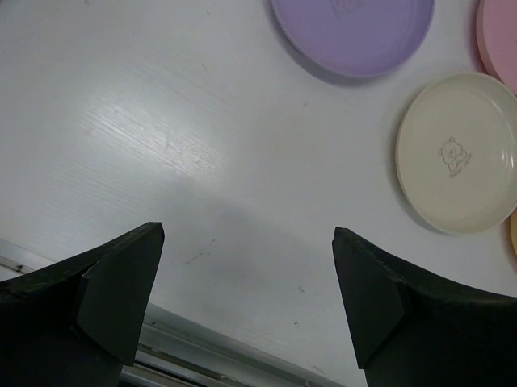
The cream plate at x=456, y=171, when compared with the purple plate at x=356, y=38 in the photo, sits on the right.
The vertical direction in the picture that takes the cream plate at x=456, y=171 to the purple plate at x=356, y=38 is up.
